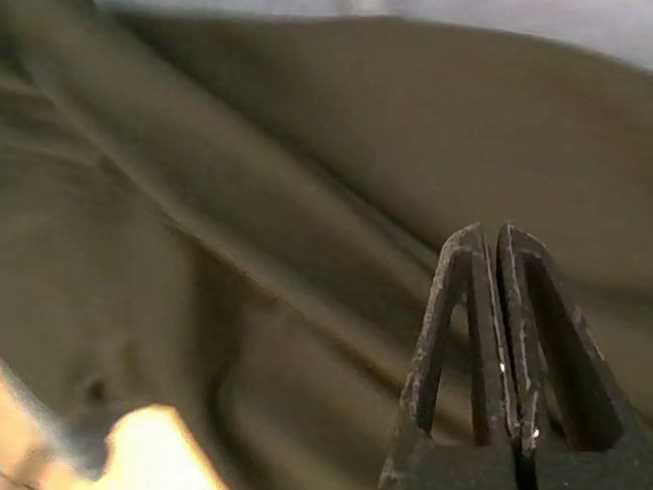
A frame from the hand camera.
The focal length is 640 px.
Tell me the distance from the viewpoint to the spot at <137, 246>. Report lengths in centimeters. about 24.8 centimeters
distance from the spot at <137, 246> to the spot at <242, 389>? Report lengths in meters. about 0.065 meters
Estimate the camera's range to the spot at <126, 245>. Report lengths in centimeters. about 25.2 centimeters
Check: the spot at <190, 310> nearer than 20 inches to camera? yes
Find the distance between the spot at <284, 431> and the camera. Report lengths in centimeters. about 23.3 centimeters
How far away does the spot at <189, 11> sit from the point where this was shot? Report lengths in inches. about 9.0 inches
